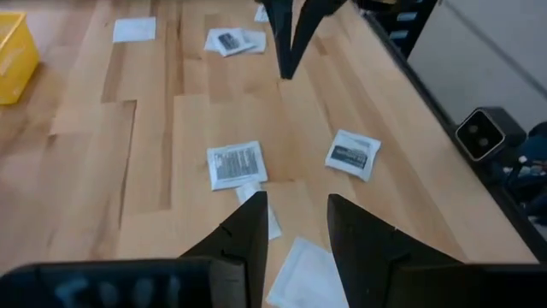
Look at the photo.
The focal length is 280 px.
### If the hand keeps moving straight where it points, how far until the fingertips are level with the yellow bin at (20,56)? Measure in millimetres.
~246mm.

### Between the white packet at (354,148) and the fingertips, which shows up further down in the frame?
The fingertips.

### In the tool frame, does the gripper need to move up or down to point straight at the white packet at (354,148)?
Down.

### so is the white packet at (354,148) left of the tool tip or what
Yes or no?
No.

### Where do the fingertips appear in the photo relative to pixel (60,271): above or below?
Above.

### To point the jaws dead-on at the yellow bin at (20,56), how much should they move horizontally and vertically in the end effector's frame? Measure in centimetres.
31.3cm to the left, then 5.5cm up.

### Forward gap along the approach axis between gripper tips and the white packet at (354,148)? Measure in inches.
~7.6in.

